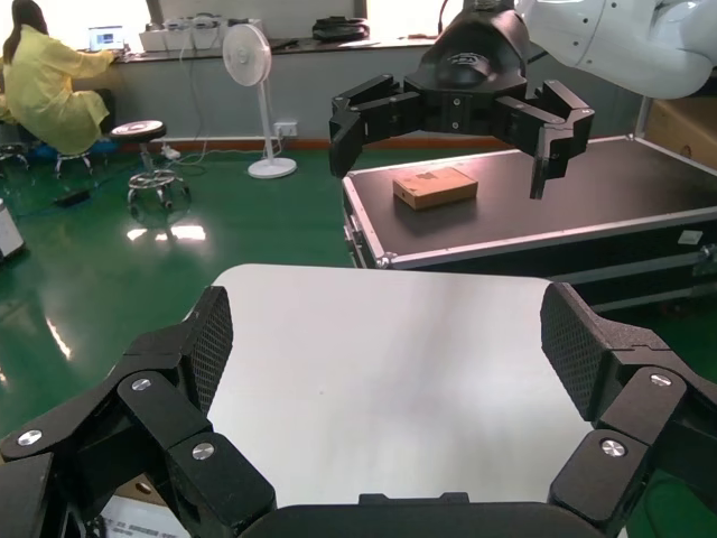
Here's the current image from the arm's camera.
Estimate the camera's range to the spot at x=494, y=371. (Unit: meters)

0.676 meters

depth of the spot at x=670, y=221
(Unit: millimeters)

1613 millimeters

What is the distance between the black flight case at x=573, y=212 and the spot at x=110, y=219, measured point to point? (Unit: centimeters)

255.4 centimeters

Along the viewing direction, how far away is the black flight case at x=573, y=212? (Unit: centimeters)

165.1 centimeters

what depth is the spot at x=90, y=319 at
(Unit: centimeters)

211.0 centimeters

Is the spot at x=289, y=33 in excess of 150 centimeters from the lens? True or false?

true

